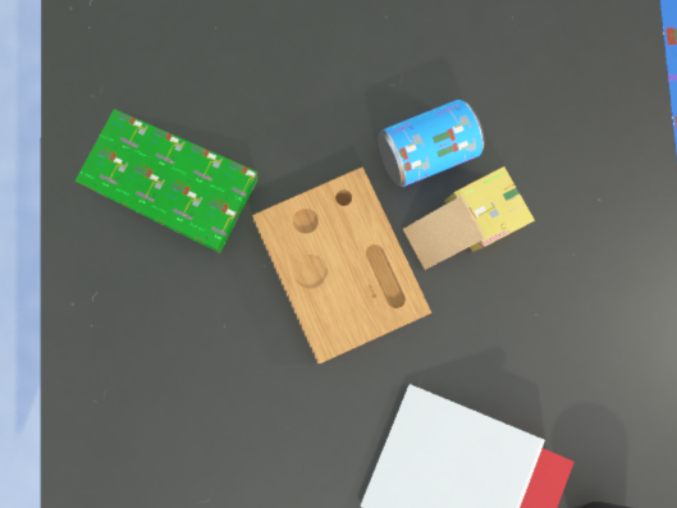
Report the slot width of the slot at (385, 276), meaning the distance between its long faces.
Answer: Approximately 0.9 in.
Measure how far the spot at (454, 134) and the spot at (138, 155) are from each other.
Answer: Approximately 15.3 in.
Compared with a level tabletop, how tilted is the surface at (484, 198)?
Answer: Approximately 0 deg.
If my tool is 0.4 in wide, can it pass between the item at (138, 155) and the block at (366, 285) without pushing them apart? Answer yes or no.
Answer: Yes.
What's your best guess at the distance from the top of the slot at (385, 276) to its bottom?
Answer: Approximately 0.6 in.
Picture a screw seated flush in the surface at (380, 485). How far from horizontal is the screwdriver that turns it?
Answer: Approximately 58 deg.
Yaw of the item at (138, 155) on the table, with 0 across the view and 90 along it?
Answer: Approximately 26 deg.
